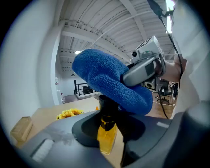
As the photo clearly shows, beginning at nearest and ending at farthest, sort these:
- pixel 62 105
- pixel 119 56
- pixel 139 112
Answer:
pixel 139 112 < pixel 62 105 < pixel 119 56

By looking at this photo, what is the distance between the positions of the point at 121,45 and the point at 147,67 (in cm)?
299.8

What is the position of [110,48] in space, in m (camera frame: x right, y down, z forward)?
(0.207, -1.684, 2.012)

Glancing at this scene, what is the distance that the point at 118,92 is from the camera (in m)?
0.075

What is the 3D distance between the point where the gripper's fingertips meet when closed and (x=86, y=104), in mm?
670

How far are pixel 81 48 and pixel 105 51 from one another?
4.614ft

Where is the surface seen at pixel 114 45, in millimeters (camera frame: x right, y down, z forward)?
(415, -2044, 2137)

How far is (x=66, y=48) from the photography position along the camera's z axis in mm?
1887

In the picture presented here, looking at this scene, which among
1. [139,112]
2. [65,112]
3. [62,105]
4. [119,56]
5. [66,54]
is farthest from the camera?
[119,56]

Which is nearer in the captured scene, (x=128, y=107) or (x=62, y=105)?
(x=128, y=107)

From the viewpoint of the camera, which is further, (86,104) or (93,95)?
(93,95)

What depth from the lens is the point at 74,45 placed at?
6.201ft

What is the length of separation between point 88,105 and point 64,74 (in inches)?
192.96

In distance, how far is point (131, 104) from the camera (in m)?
0.074

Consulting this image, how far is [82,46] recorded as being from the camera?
6.797ft

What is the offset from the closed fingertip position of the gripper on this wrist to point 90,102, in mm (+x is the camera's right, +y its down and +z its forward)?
(-250, 224, 602)

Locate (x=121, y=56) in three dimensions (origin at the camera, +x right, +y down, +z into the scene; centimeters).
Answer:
(96.4, -176.0, 281.9)

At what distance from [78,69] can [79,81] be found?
16.682 ft

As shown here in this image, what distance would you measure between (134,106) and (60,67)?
5.326 meters

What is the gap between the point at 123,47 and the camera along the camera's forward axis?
2250 mm

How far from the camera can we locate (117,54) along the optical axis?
2583 millimetres

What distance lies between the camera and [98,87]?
80 millimetres

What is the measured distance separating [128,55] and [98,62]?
410.0 cm

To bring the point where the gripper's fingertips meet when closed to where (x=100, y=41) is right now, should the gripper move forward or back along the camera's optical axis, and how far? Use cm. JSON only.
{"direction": "forward", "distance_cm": 149.5}

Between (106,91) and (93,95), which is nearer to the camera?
(106,91)

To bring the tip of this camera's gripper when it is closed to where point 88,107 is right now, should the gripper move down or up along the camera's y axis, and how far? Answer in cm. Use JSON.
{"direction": "down", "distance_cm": 23.2}

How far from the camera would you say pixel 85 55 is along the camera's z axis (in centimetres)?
8.1
